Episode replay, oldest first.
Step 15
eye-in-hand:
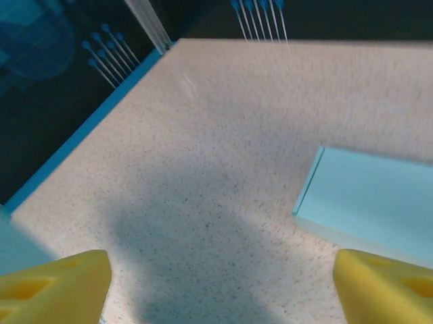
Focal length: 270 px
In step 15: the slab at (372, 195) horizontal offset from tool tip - 16.3 centimetres to the right
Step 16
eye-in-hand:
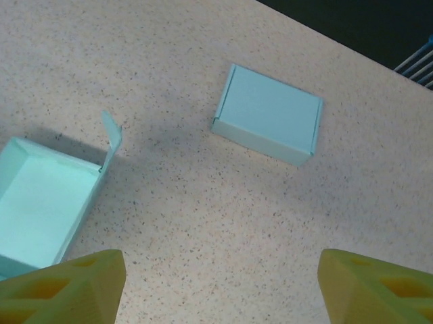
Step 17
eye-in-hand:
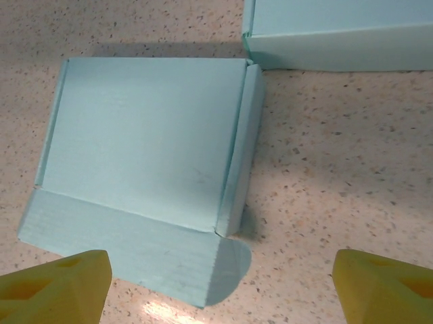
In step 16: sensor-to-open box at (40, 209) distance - 32.0 centimetres
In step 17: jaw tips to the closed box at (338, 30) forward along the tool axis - 8.7 centimetres
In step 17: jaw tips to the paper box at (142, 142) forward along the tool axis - 8.9 centimetres
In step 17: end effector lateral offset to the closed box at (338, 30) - 6.2 centimetres to the right
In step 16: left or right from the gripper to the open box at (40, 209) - left
